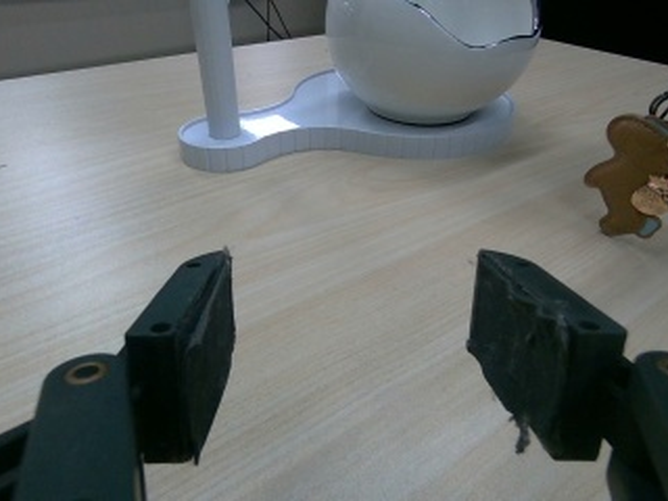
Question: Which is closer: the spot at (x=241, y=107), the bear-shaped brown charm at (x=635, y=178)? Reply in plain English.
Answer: The bear-shaped brown charm at (x=635, y=178) is closest.

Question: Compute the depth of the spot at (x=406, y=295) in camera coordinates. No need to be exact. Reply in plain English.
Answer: It's about 8 in away.

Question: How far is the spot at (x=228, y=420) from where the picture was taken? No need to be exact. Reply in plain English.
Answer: Maybe 6 in.

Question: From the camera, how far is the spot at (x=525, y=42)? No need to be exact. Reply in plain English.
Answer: Roughly 10 in from the viewpoint.

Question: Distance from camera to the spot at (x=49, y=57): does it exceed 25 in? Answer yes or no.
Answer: Yes

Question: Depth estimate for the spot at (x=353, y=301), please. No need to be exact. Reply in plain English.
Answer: 7 in from the camera.

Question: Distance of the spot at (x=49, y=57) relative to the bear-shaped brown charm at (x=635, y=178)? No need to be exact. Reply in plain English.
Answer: It comes to 65 in.

